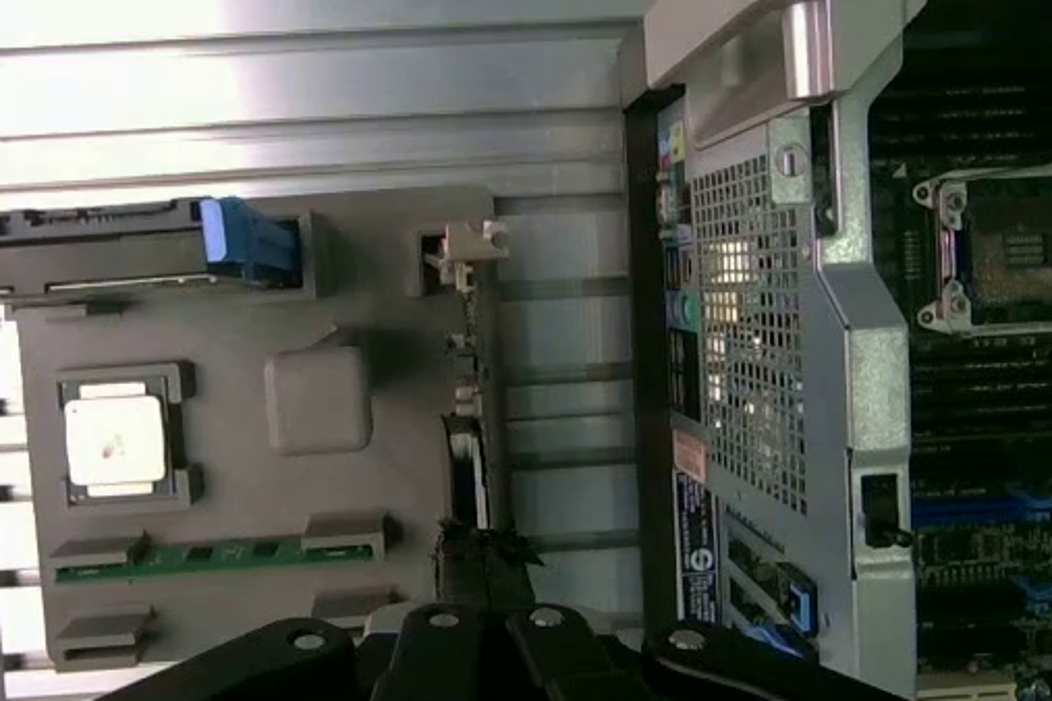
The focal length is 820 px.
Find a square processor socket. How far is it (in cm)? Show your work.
Pixel: (1017, 229)
Edge pixels: (1011, 168), (1013, 331)
Span in the image = √((1013 − 1011)² + (331 − 168)²) = 163 px
Real span ≈ 7.4 cm
Distance from the camera = focal length × real span / span in the image = 820 × 7.4 / 163 = 37.2 cm
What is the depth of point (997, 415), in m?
0.368
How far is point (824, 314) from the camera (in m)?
0.225
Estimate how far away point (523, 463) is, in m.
0.383
